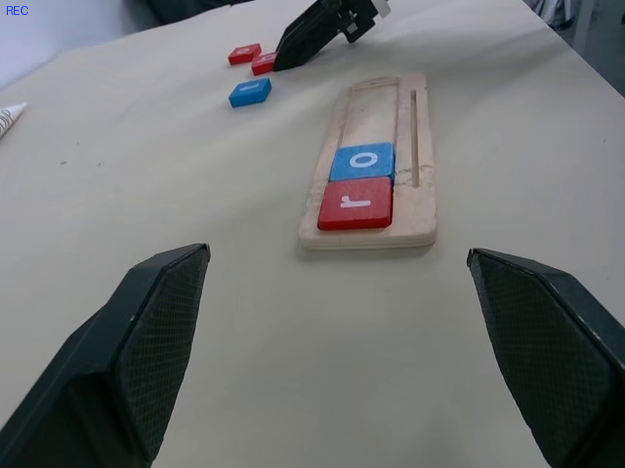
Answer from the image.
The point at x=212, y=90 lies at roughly 42 cm from the camera.
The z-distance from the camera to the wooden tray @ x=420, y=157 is 22 cm.
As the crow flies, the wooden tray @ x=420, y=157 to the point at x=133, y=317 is 19 cm.
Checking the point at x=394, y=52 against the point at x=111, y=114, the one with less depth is the point at x=394, y=52.
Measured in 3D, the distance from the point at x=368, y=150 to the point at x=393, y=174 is 3 cm.
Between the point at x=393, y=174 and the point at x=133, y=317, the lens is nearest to the point at x=133, y=317.
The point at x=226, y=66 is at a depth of 47 cm.
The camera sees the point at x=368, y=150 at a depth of 22 cm.
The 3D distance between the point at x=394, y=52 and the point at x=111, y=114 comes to 33 cm.
